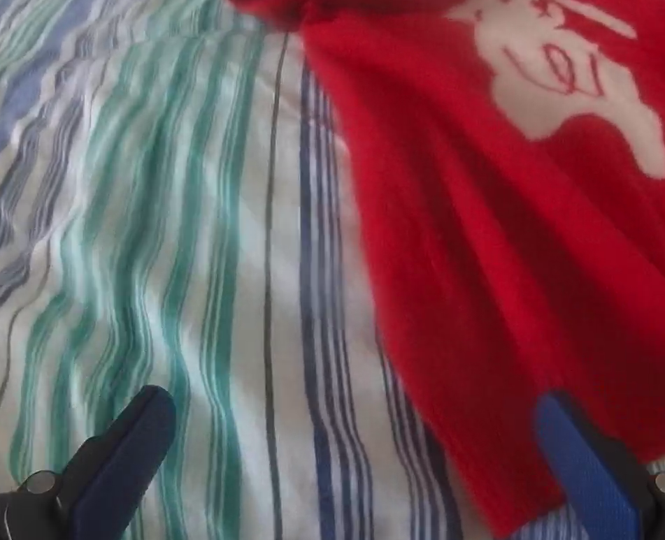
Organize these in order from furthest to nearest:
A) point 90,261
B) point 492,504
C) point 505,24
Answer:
point 505,24 > point 90,261 > point 492,504

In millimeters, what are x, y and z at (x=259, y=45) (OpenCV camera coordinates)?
(-46, -137, 239)

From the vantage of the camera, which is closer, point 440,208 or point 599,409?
point 599,409

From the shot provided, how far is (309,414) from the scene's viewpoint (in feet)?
0.446

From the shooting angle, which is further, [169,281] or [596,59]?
[596,59]

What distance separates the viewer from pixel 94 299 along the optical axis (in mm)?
163

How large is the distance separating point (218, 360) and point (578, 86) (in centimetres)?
24.9

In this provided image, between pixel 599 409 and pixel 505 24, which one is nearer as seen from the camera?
pixel 599 409

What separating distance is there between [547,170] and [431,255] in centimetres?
6.4

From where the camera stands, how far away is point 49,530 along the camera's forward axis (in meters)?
0.050

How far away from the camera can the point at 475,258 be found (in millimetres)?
154

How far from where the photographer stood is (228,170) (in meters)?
0.191

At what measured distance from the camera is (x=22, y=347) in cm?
14.6

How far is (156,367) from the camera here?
0.477 ft

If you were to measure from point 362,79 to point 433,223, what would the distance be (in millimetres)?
95

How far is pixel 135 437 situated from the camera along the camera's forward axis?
0.085 meters

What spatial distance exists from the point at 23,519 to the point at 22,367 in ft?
0.377

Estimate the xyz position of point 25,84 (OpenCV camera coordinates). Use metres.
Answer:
(-0.241, -0.143, 0.253)

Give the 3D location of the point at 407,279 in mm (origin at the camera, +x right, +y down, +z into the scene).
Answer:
(26, 3, 152)

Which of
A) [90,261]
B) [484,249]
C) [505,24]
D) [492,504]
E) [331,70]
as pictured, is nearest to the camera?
[492,504]

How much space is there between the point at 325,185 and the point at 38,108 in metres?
0.219

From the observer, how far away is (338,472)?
4.85 inches

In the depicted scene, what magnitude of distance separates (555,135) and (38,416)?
0.881ft
